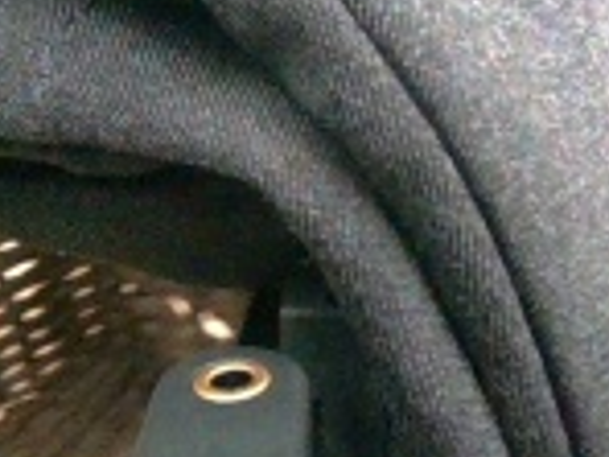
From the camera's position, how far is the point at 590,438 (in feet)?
0.246

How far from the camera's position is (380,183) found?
0.075m

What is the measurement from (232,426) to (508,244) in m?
0.027

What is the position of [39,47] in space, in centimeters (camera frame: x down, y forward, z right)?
(-1.6, 7.9, -2.2)

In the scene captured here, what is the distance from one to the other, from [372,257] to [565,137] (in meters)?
0.020

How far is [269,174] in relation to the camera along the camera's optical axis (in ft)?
0.247

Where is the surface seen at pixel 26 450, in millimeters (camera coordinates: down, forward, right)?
(81, 342, -100)

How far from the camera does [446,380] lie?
74 millimetres

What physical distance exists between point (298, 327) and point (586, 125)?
3.2 centimetres

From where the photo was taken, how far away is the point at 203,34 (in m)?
0.078

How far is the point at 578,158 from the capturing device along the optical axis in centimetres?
7.7

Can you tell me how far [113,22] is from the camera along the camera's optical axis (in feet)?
0.259

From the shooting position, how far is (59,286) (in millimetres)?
330

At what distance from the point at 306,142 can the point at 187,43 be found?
0.53 inches

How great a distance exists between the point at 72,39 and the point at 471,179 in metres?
0.036

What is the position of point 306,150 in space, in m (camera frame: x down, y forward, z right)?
(-0.007, 0.075, 0.000)

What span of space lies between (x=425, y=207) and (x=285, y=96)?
1.5 cm

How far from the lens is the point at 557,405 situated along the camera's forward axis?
0.249 feet
